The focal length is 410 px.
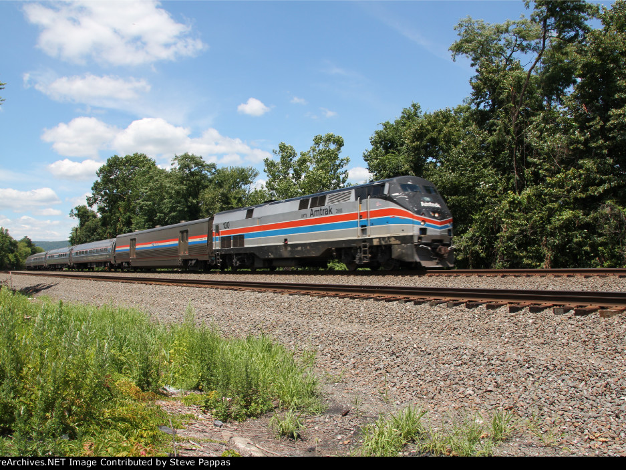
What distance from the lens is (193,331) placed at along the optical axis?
6.68 metres

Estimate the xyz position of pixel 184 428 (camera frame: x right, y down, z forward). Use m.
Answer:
(-1.27, 1.92, 4.06)

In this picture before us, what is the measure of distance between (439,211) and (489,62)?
17675 millimetres

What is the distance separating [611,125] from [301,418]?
19409 millimetres

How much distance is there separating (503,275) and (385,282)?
146 inches

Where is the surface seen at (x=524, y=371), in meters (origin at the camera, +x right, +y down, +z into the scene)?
(2.37, 1.53, 4.66)

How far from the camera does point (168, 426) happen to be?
4.06 metres

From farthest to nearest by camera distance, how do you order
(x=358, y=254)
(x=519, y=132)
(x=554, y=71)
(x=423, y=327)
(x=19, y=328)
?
(x=554, y=71) > (x=519, y=132) > (x=358, y=254) > (x=423, y=327) > (x=19, y=328)

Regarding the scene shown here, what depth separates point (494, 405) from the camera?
425 cm

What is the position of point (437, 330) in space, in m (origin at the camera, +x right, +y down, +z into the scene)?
(1.97, 1.52, 6.58)

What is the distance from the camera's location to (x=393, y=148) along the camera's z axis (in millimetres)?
35054

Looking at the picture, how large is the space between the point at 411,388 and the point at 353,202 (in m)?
12.0

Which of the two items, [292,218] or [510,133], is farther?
[510,133]

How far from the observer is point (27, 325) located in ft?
20.9

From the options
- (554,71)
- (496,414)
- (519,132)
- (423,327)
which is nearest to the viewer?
(496,414)

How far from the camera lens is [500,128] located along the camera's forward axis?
906 inches

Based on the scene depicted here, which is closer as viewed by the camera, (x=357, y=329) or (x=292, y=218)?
(x=357, y=329)

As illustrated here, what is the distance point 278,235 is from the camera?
1972 centimetres

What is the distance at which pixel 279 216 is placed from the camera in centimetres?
1972

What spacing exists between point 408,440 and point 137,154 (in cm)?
7868

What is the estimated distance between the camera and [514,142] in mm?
22512

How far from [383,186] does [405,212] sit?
5.14 feet

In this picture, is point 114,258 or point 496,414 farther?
point 114,258
